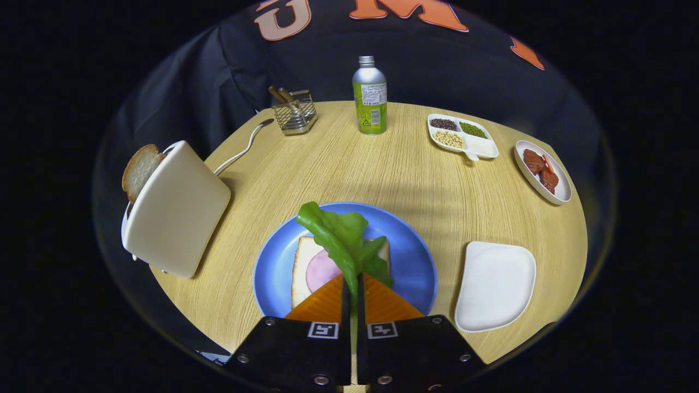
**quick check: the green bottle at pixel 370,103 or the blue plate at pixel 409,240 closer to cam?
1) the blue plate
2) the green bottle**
1) the blue plate

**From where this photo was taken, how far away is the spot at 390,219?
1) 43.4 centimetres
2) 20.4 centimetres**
2) 20.4 centimetres

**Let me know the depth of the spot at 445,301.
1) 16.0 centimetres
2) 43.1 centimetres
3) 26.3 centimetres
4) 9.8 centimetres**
1) 16.0 centimetres

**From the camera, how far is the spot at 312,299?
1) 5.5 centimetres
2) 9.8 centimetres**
2) 9.8 centimetres

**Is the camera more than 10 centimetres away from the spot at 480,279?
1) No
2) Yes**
2) Yes

